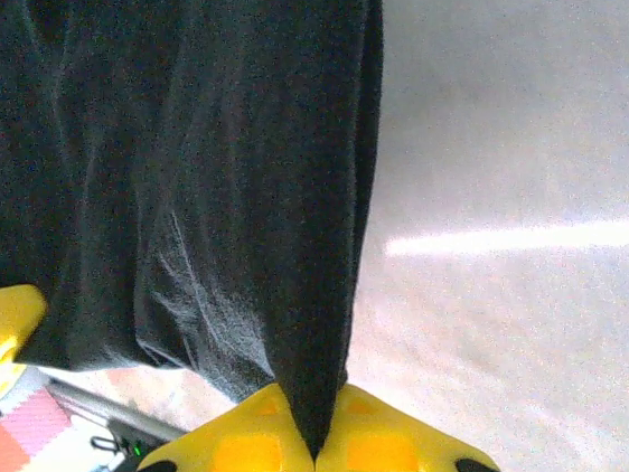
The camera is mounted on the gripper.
what depth is the point at (410,242) at
Tell me briefly.
=> The camera depth at the point at (410,242) is 16.2 centimetres.
Does the point at (210,10) lie beyond 9 centimetres of the camera? Write 1 for yes and 0 for no.
=> 1
Estimate the distance between the camera and the point at (582,368). Answer in a sentence.
=> The photo places the point at (582,368) at a depth of 15.0 centimetres.
I'd like the distance from the camera to the point at (321,60). Answer in a sentence.
=> Measured from the camera, the point at (321,60) is 11.2 centimetres away.
The point at (606,88) is how far from the camera? Answer in a sentence.
=> Judging by eye, the point at (606,88) is 10.7 centimetres from the camera.
Does the point at (73,381) or the point at (449,271) sit farther from the camera? Answer in a sentence.
=> Depth comparison of the point at (73,381) and the point at (449,271): the farther is the point at (73,381).
